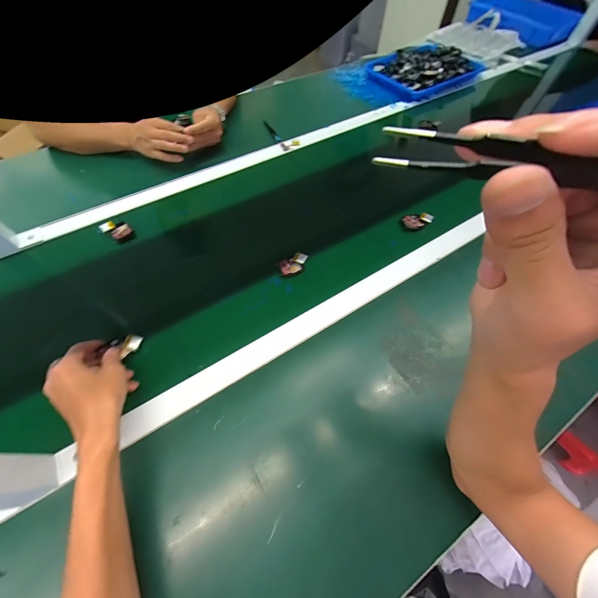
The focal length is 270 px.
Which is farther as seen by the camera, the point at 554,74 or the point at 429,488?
the point at 554,74

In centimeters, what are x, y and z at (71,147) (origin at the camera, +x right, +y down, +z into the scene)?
(-55.3, -36.9, 66.2)

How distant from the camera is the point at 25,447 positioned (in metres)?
0.46

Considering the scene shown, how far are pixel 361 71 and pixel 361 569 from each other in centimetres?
119.0

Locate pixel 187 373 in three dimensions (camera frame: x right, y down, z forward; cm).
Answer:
(-16.6, 11.1, 40.7)

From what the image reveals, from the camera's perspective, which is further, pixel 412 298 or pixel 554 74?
pixel 554 74

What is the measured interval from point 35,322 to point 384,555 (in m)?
0.79

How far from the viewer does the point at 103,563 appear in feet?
0.82

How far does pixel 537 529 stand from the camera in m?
0.24

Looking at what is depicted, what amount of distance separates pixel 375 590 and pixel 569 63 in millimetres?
1802

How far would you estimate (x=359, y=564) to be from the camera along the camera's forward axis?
30.9 centimetres

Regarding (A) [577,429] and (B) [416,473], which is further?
(A) [577,429]

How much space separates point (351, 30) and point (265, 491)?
9.663 ft

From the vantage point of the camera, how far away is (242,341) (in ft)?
1.51

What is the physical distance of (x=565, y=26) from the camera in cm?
101.0

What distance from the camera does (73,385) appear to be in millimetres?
309

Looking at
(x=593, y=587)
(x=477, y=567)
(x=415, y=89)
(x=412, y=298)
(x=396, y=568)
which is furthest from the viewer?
(x=415, y=89)

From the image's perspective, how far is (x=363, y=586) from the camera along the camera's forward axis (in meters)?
0.30

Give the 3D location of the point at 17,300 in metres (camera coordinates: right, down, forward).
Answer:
(-0.599, 0.003, 0.580)

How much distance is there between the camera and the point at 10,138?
1534 millimetres

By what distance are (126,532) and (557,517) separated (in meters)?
0.41

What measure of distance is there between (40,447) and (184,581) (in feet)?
1.22

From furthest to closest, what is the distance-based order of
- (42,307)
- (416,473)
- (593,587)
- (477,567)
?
1. (477,567)
2. (42,307)
3. (416,473)
4. (593,587)
